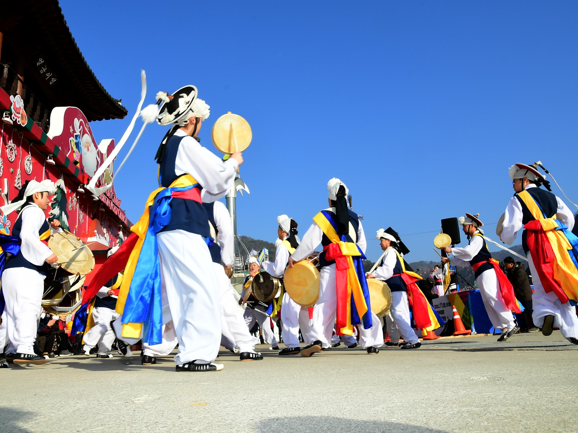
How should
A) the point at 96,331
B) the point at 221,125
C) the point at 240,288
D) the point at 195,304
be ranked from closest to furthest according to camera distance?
1. the point at 195,304
2. the point at 221,125
3. the point at 96,331
4. the point at 240,288

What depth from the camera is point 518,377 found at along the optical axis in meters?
2.34

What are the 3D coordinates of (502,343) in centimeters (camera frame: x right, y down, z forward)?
(269, 161, 596)

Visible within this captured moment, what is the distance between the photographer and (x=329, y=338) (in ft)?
16.8

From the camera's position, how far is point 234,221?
43414 millimetres

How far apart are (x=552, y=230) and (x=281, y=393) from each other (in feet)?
12.9

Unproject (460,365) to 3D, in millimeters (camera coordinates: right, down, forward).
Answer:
(1115, 972, 3085)

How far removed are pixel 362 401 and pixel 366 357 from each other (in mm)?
2771

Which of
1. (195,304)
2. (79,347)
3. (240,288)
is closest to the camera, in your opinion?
(195,304)

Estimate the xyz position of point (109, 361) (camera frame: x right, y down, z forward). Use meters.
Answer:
(-2.14, 1.73, 5.56)

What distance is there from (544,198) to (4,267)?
557 cm

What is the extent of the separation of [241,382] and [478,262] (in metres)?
5.70

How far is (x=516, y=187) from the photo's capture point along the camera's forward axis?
17.6 feet

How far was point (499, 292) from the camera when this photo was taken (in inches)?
278

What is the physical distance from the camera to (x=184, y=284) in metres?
3.13

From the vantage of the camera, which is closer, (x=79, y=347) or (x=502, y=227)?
(x=502, y=227)

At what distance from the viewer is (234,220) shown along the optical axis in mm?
43663

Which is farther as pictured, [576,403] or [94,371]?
[94,371]

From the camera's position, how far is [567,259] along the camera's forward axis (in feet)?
15.2

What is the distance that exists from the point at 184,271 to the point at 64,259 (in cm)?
243

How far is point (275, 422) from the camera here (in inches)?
56.5

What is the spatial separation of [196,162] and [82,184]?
38.2 feet

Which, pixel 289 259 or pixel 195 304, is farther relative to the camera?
pixel 289 259
